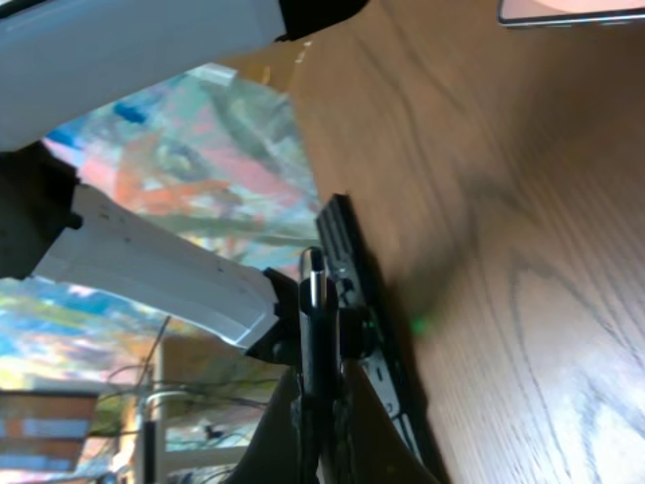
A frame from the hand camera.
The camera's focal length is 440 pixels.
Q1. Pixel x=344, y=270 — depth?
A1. about 545 mm

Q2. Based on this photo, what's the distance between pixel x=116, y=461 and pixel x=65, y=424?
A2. about 696 mm

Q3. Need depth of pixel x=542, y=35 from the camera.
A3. about 376 mm

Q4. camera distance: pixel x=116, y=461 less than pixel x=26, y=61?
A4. nope

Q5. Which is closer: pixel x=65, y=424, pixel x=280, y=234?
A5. pixel x=280, y=234

